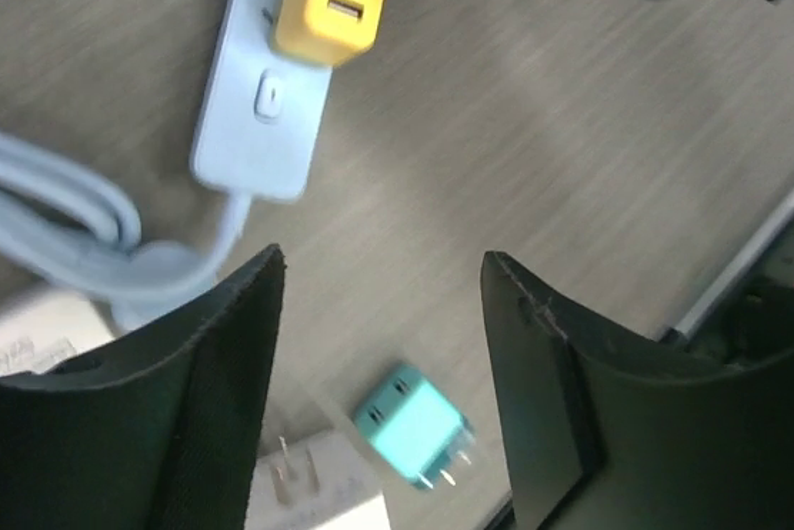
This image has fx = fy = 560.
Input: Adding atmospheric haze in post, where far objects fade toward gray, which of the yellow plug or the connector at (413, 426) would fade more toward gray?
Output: The connector
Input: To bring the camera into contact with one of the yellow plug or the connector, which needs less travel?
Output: The yellow plug
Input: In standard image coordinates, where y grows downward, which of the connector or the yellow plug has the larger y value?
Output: The connector
